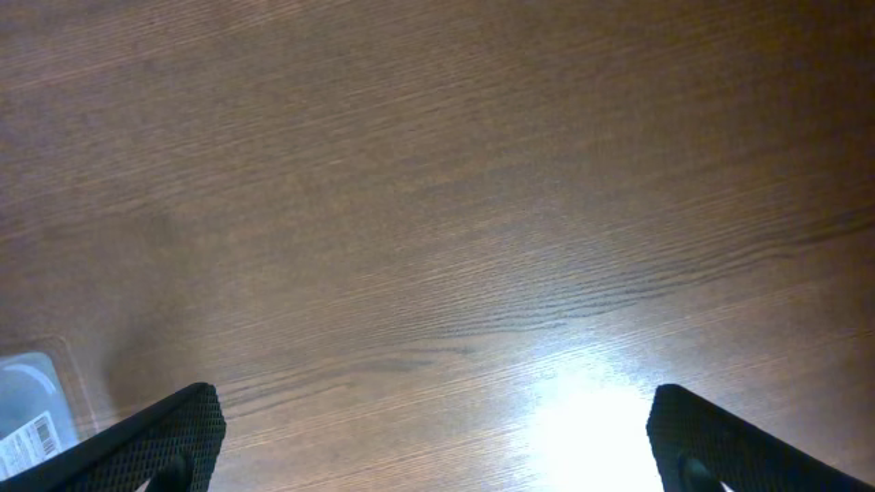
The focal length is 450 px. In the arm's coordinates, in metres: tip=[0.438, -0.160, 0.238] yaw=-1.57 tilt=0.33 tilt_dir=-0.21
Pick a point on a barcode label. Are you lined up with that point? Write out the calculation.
Barcode label: at (29, 446)
Spot straight below the gripper: (411, 255)
Offset right in the image ≈ -0.257 m
Offset up in the image ≈ -0.123 m
Image right, in the arm's axes = (cos(yaw), sin(yaw)) = (cos(-1.57), sin(-1.57)) = (0.001, -1.000)
Image up, in the arm's axes = (-sin(yaw), cos(yaw)) = (1.000, 0.001)
Move = offset right × image right + offset up × image up = -0.257 × (0.001, -1.000) + (-0.123) × (1.000, 0.001) = (-0.123, 0.257) m
New position = tip + move = (0.438, -0.160) + (-0.123, 0.257) = (0.315, 0.097) m
Length of the move = √((-0.123)² + 0.257²) = 0.285 m
Lined up (within 0.02 m)? 0.285 ≥ 0.02, so no
